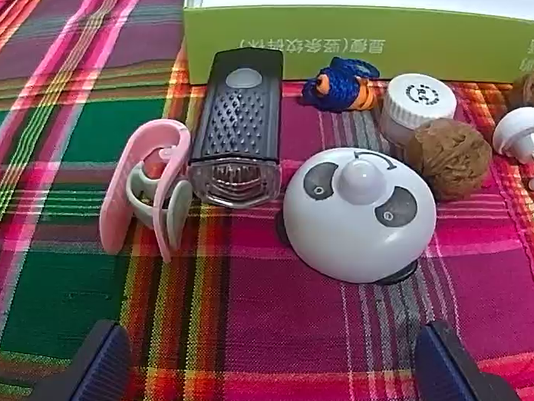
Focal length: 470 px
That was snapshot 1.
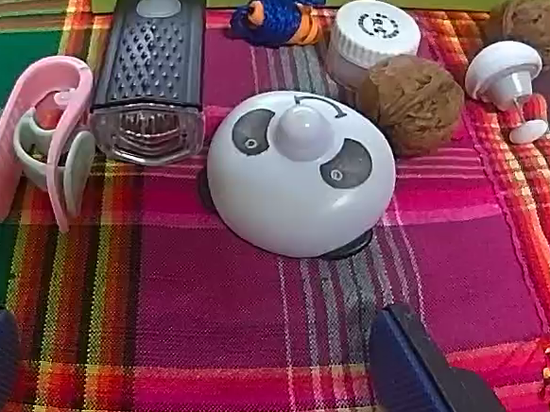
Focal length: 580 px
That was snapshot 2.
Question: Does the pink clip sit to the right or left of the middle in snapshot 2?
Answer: left

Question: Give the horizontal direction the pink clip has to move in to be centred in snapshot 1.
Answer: right

